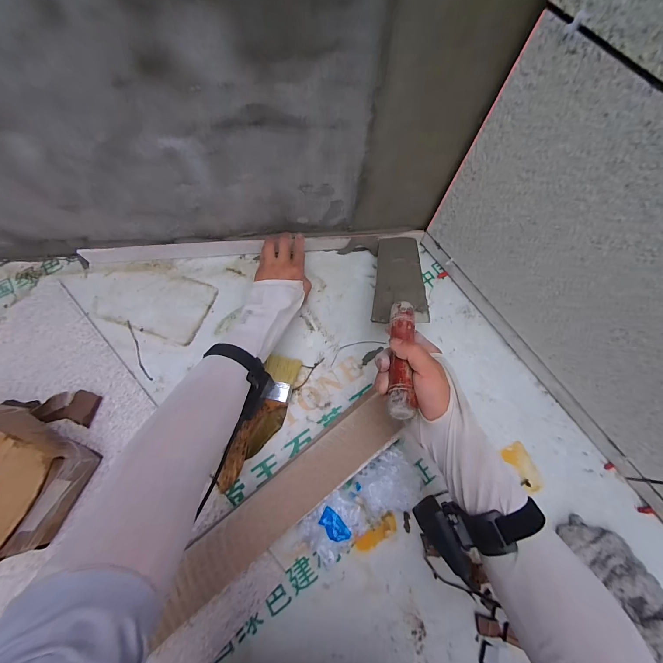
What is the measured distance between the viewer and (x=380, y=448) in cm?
43.4

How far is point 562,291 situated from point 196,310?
541 millimetres

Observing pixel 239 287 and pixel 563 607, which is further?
pixel 239 287

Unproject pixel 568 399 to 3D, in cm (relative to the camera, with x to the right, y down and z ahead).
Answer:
(36.2, 10.4, 47.8)

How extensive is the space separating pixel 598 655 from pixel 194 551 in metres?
0.406

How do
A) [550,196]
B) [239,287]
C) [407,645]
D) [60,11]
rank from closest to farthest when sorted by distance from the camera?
[60,11], [550,196], [407,645], [239,287]

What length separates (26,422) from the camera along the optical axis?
416mm

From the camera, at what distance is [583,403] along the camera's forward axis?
1.491ft

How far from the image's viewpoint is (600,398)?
16.71 inches

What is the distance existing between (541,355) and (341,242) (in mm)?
367

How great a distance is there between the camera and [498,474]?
302 millimetres

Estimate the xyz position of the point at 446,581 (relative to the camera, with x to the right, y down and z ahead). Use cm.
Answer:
(15.2, 32.9, 41.2)

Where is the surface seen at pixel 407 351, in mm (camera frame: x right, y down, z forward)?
(82, 22, 336)

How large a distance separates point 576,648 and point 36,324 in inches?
31.22

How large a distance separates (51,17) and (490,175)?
17.99 inches

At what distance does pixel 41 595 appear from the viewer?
0.188m

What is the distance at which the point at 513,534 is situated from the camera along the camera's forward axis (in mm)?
288

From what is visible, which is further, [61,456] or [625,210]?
[61,456]

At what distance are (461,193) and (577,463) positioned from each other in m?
0.434

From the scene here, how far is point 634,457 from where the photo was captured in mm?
426

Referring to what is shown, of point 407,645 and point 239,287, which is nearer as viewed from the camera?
point 407,645

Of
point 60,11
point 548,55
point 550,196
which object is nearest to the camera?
point 60,11

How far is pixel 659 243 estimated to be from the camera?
11.23 inches
